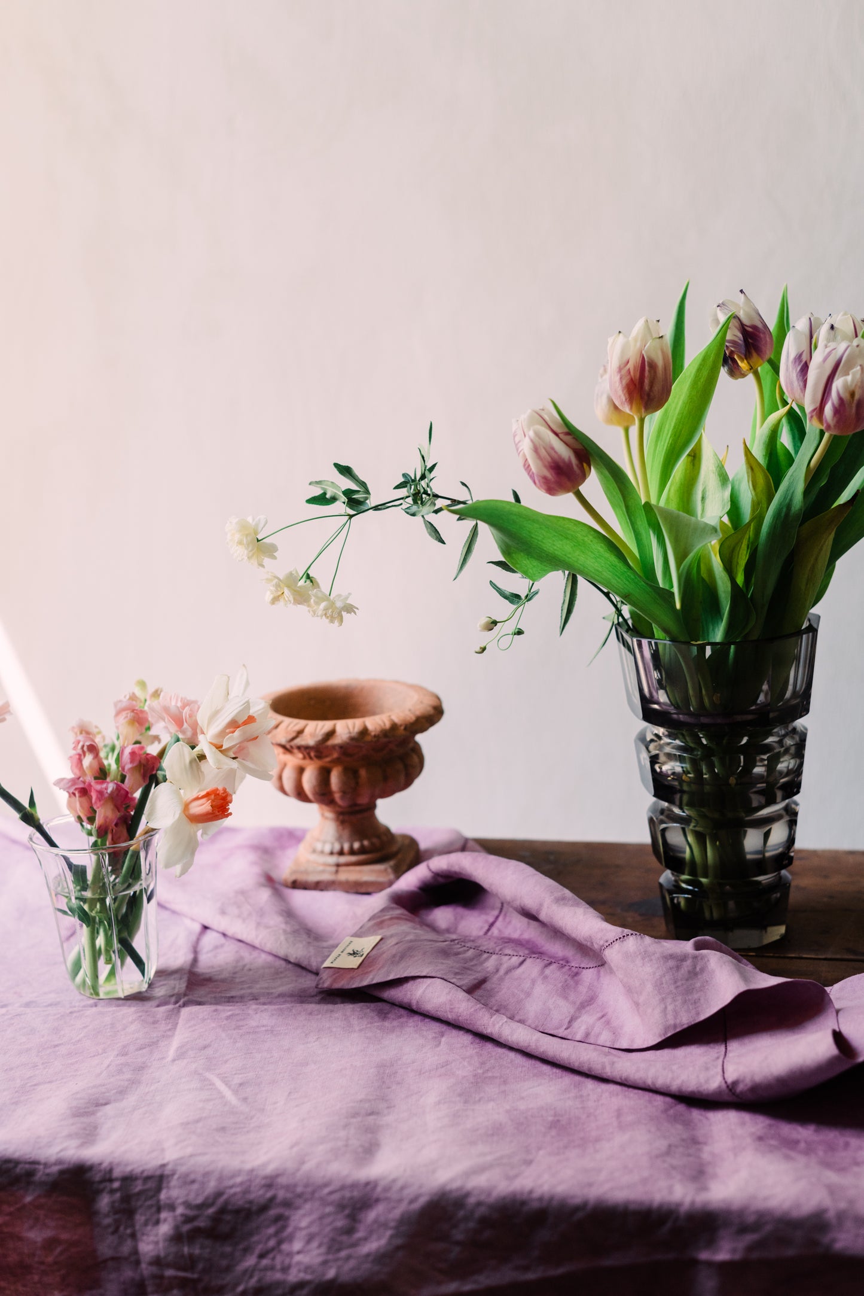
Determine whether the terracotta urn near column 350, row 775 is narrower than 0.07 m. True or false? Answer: False
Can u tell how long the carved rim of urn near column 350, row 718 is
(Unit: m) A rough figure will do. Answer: close to 0.14 m
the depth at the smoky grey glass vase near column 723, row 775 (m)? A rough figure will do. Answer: Estimated at 1.02 m.
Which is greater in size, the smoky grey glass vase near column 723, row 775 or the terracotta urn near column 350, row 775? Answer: It's the smoky grey glass vase.
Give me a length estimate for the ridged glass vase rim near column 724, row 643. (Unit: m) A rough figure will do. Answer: I make the ridged glass vase rim near column 724, row 643 about 0.14 m.
